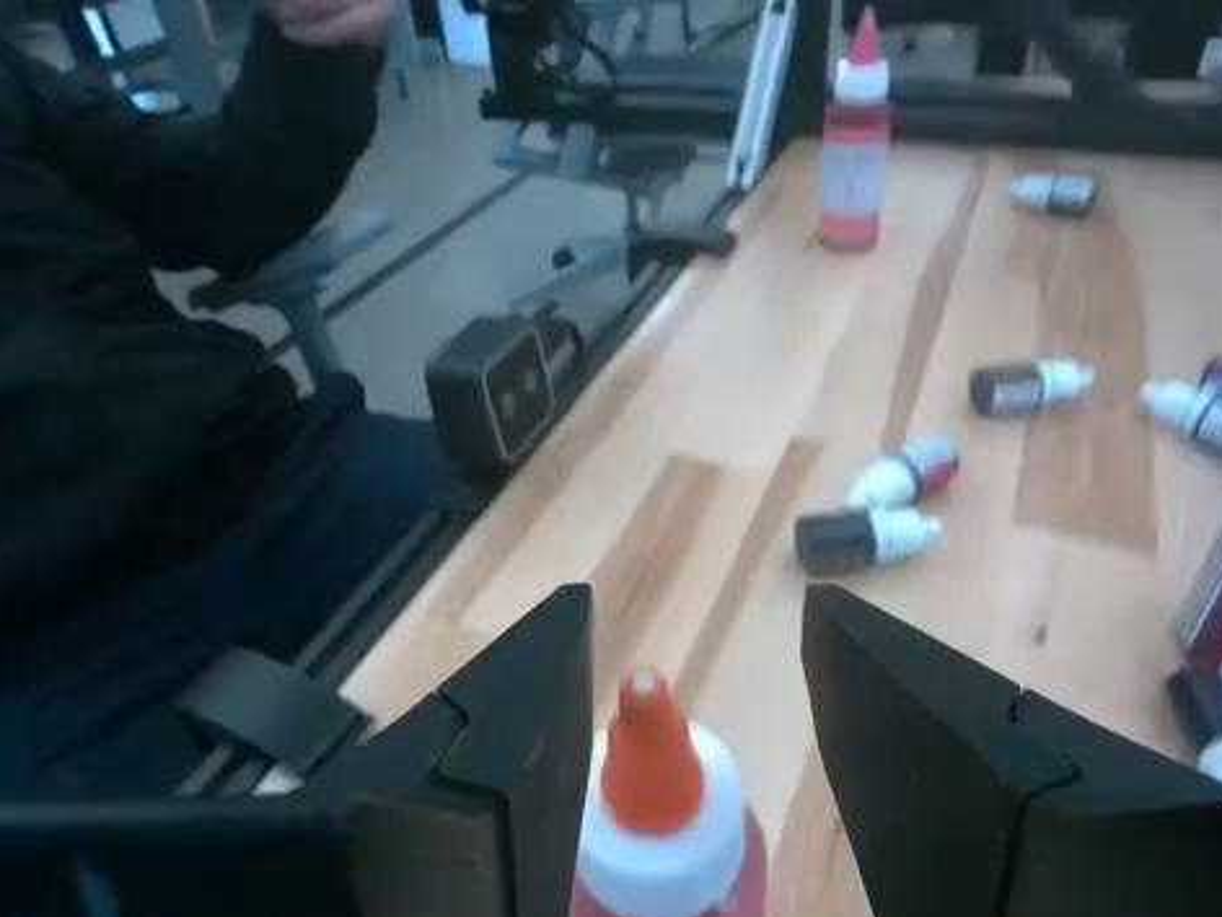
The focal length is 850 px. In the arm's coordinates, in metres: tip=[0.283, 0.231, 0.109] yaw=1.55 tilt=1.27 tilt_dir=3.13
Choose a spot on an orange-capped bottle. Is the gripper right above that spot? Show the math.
Orange-capped bottle: at (671, 858)
Spot straight below the gripper: (697, 747)
Offset right in the image: about -0.005 m
Offset up in the image: about -0.015 m
Image right, in the arm's axes = (cos(yaw), sin(yaw)) = (cos(1.55), sin(1.55)) = (0.021, 1.000)
Image up, in the arm's axes = (-sin(yaw), cos(yaw)) = (-1.000, 0.021)
Move = offset right * image right + offset up * image up = -0.005 * (0.021, 1.000) + (-0.015) * (-1.000, 0.021) = (0.015, -0.005) m
New position = tip + move = (0.283, 0.231) + (0.015, -0.005) = (0.298, 0.226) m
Length of the move = sqrt(0.015^2 + (-0.005)^2) = 0.016 m
Lined up (within 0.02 m)? 0.016 < 0.02, so yes
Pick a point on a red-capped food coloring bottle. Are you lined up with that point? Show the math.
Red-capped food coloring bottle: at (855, 154)
Spot straight below the gripper: (697, 747)
Offset right in the image: about 0.113 m
Offset up in the image: about 0.383 m
Image right, in the arm's axes = (cos(yaw), sin(yaw)) = (cos(1.55), sin(1.55)) = (0.021, 1.000)
Image up, in the arm's axes = (-sin(yaw), cos(yaw)) = (-1.000, 0.021)
Move = offset right * image right + offset up * image up = 0.113 * (0.021, 1.000) + 0.383 * (-1.000, 0.021) = (-0.381, 0.121) m
New position = tip + move = (0.283, 0.231) + (-0.381, 0.121) = (-0.098, 0.352) m
Length of the move = sqrt((-0.381)^2 + 0.121^2) = 0.400 m
Lined up (within 0.02 m)? 0.400 >= 0.02, so no
